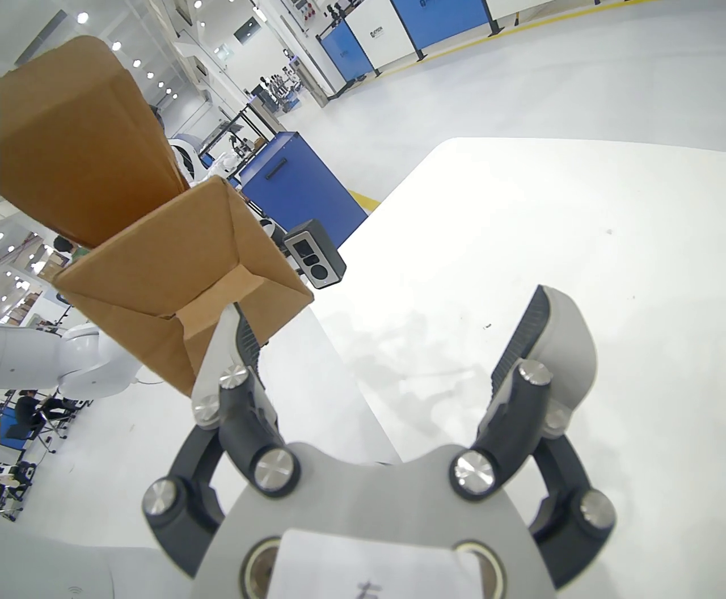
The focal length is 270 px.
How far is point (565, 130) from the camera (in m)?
1.484
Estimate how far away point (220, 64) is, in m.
5.059
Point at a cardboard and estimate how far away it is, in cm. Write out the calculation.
Position in the image: (160, 283)
Opposite edges: (117, 341), (265, 233)
Apparent size = √((265 - 117)² + (341 - 233)²) = 183 px
True size ≈ 8.4 cm
Depth = focal length × true size / apparent size = 270 × 8.4 / 183 = 12.4 cm
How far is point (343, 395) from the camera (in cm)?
128.8
